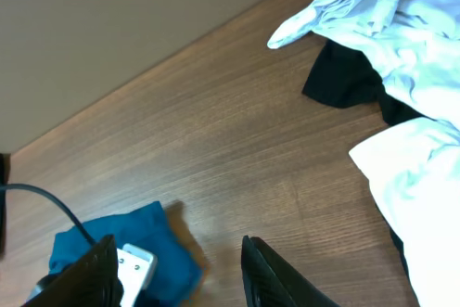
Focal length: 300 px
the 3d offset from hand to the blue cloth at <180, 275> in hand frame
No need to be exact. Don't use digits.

Left nine millimetres / down two hundred fifty-five millimetres / forward two hundred fourteen millimetres

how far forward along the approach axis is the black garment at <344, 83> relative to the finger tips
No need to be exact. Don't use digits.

Two hundred ninety-two millimetres

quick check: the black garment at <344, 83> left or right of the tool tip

Right

